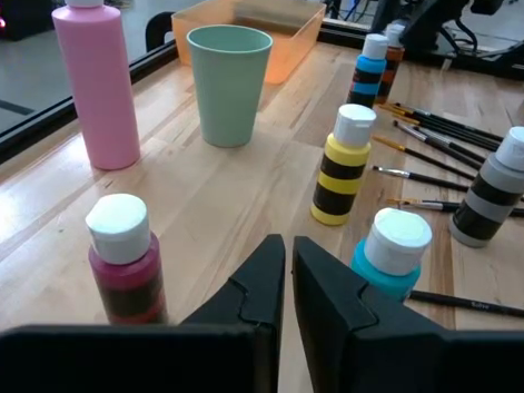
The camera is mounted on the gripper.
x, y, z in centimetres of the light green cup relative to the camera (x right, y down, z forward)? [-2.0, -10.6, 34.3]
